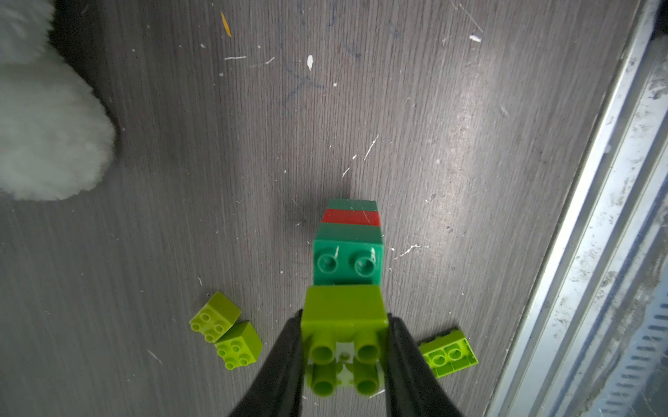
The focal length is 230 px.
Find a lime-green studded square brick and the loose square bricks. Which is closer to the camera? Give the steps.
Lime-green studded square brick: at (345, 313), depth ≈ 8.4 cm
Loose square bricks: at (239, 344), depth ≈ 22.4 cm
Depths: 8.4 < 22.4
Closer to the camera: lime-green studded square brick
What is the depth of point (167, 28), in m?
0.171
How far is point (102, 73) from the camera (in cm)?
18.4
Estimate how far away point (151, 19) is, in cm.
17.1
